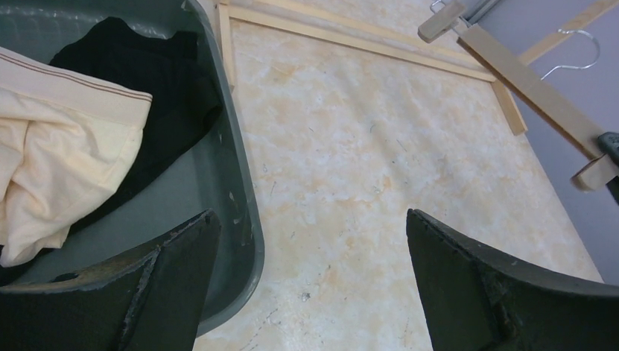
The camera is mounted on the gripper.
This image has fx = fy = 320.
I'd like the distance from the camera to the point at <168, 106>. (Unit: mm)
316
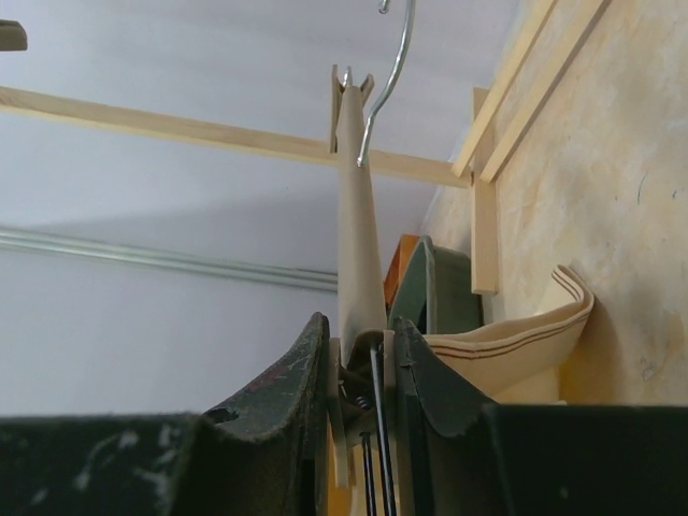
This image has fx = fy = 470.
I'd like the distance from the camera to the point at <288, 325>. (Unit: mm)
989
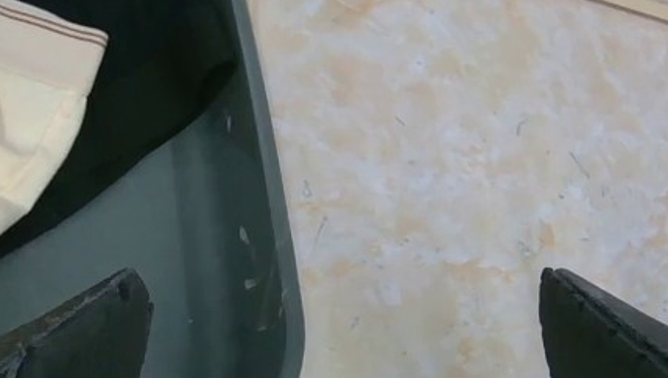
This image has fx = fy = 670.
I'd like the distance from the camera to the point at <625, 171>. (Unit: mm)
519
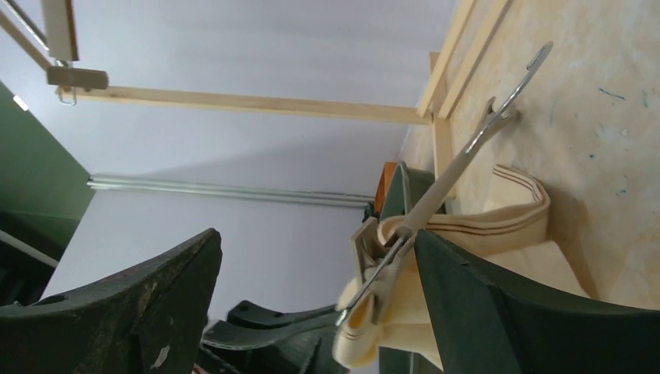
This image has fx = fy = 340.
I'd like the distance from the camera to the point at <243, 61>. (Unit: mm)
668
